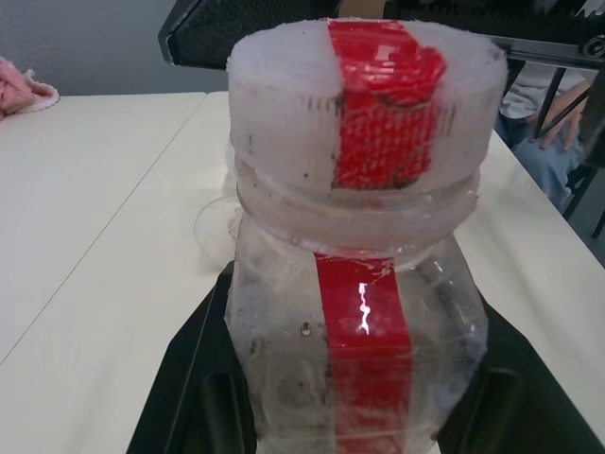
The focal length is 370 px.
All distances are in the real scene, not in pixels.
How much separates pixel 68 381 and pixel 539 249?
335 millimetres

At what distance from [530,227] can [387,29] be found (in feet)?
0.968

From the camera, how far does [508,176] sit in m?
0.370

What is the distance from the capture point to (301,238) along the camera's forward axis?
2.37 inches

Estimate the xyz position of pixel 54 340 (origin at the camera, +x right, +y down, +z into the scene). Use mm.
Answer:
(-164, 73, 243)

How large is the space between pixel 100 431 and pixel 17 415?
0.052 metres

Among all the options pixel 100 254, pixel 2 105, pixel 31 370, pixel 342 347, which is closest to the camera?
pixel 342 347

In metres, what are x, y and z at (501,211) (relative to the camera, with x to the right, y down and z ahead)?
(0.172, -0.015, 0.323)

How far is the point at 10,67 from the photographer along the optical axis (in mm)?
578

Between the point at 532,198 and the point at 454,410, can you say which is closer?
the point at 454,410

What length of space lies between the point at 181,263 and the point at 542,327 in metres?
0.253

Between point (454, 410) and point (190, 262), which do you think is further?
point (190, 262)

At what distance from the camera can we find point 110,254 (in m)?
0.306

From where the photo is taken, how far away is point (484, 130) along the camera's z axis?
6.2 centimetres

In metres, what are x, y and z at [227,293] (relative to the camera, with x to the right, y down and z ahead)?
(-0.014, 0.012, 0.070)

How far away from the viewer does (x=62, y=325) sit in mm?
251

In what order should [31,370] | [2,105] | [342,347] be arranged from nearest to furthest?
[342,347] < [31,370] < [2,105]

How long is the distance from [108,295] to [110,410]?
0.091 m

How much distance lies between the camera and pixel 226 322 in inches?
2.55

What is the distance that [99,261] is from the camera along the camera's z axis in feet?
0.982

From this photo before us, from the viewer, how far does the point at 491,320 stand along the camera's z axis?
0.065 meters
